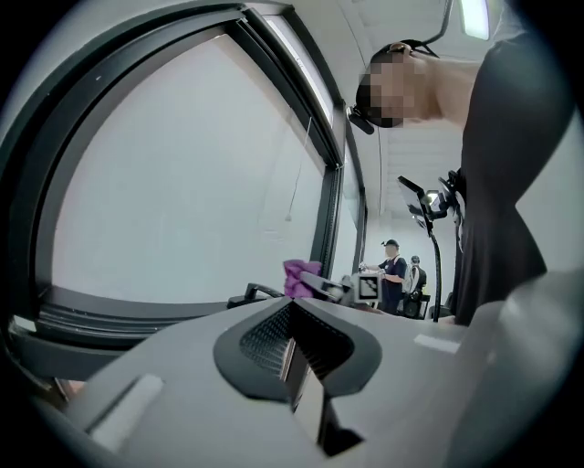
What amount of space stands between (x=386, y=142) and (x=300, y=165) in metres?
1.894

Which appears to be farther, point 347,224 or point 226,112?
point 347,224

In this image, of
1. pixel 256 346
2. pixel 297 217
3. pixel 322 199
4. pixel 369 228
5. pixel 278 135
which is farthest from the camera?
pixel 369 228

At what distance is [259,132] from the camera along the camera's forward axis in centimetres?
36.1

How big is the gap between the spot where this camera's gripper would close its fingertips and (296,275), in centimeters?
23.6

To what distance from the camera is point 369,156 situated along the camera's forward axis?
6.217ft

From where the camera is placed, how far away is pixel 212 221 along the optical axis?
0.281 metres

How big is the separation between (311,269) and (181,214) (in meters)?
0.318

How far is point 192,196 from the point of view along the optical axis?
0.780 ft

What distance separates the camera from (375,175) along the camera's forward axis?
7.588ft

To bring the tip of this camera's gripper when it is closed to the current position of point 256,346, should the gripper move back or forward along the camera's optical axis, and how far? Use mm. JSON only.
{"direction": "back", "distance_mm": 45}

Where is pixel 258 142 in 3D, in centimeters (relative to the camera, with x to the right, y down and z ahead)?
(-10.2, -27.7, 36.5)

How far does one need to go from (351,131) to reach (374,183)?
144.0 cm

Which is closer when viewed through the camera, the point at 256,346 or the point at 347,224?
the point at 256,346

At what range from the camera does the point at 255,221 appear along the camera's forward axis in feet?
1.282

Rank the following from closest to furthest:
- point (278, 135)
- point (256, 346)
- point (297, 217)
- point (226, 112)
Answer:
point (256, 346)
point (226, 112)
point (278, 135)
point (297, 217)

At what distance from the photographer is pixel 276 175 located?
1.487 ft

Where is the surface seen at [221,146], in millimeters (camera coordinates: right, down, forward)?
(-168, -205, 272)

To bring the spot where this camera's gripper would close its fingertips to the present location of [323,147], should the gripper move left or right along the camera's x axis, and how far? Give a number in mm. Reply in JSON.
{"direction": "right", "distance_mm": 157}

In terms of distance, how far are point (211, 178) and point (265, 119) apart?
0.948 ft

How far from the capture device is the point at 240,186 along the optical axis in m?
0.337

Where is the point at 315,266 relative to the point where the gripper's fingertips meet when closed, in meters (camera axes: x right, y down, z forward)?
(0.051, 0.032, 0.239)

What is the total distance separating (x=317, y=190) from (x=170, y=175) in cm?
67.3

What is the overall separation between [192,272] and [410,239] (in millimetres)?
4551

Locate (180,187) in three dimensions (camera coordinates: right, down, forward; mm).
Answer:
(-215, -88, 213)

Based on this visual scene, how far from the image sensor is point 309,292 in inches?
12.73
